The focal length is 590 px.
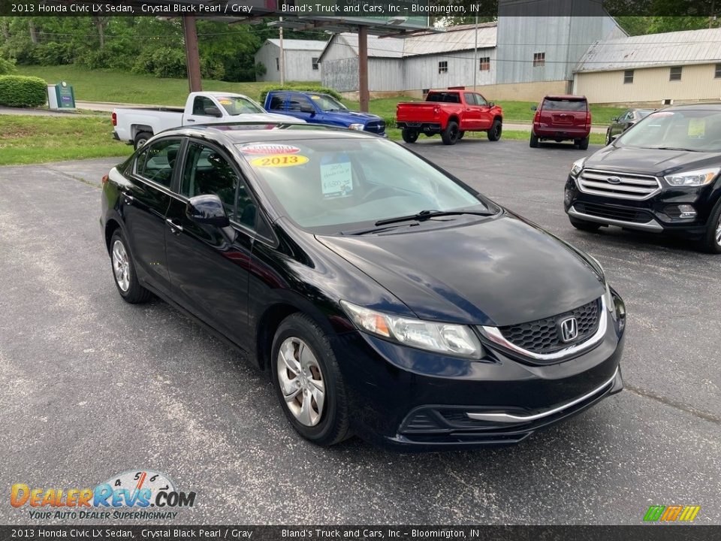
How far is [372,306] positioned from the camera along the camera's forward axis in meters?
2.77

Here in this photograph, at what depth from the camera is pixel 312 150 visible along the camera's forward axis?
4.05m

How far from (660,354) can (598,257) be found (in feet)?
8.96

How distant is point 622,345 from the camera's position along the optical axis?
3.17 m

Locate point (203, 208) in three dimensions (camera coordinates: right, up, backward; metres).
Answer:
(-0.95, 0.37, -3.55)

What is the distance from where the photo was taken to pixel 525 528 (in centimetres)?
261

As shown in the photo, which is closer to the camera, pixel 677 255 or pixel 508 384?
pixel 508 384

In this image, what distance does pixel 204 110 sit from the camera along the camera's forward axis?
52.7 feet

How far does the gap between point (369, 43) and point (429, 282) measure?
2142 inches

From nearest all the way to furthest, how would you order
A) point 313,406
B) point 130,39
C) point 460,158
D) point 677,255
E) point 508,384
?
point 508,384
point 313,406
point 677,255
point 460,158
point 130,39

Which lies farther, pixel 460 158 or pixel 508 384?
pixel 460 158

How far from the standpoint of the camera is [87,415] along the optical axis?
351 centimetres

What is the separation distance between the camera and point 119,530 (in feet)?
8.67

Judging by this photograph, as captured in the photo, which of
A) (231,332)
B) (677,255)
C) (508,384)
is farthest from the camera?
(677,255)

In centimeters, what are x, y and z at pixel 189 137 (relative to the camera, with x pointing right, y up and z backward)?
(-130, 101, -446)

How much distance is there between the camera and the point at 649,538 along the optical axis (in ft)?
8.36

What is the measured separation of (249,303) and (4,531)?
158cm

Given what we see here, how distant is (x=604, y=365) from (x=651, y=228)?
4.61 metres

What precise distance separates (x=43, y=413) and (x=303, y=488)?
1.78 metres

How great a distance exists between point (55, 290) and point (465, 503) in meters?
4.72

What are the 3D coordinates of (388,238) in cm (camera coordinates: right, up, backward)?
(16, 18, -334)

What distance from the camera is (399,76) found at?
5606 cm
